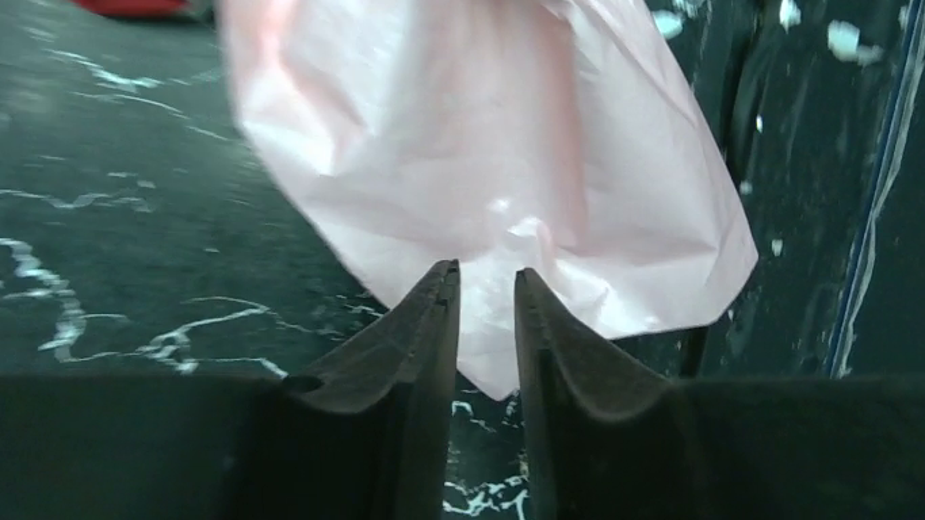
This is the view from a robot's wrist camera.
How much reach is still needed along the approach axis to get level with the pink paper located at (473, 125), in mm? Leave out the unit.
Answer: 48
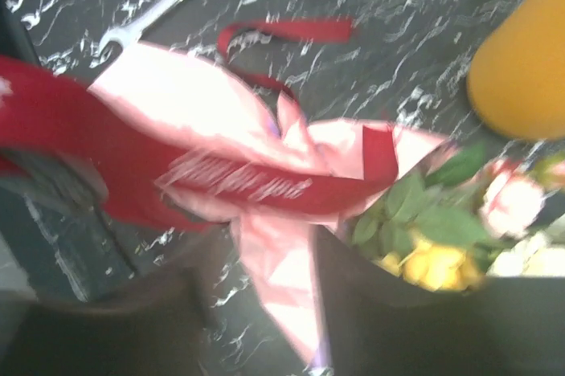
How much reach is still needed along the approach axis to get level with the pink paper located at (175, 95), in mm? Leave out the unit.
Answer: 213
